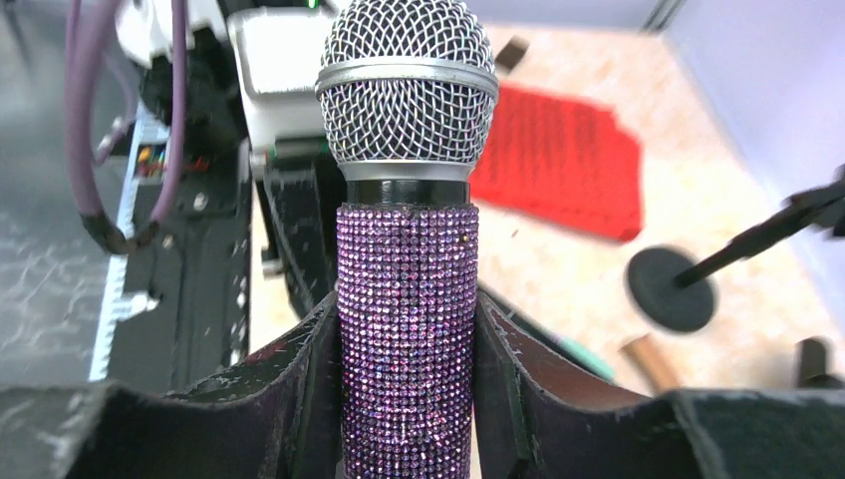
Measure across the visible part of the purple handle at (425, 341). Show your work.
Physical size ≈ 3.5 cm
Edges: (342, 341), (471, 341)
Size in pixels = 471 − 342 = 129 px
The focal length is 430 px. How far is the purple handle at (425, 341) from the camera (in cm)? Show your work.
Distance = focal length × physical size ÷ size in pixels = 430 × 3.5 ÷ 129 = 11.7 cm
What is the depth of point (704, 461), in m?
0.03
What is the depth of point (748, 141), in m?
0.67
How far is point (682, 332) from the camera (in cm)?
49.5
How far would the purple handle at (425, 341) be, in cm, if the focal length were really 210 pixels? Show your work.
Distance = focal length × physical size ÷ size in pixels = 210 × 3.5 ÷ 129 = 5.7 cm
